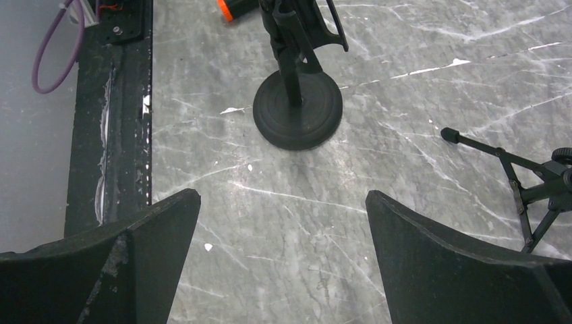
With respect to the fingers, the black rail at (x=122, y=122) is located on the left.
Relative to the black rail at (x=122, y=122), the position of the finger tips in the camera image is lower.
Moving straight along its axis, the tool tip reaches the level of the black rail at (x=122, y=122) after 0.226 m.
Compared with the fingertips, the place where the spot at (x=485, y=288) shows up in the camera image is lower.
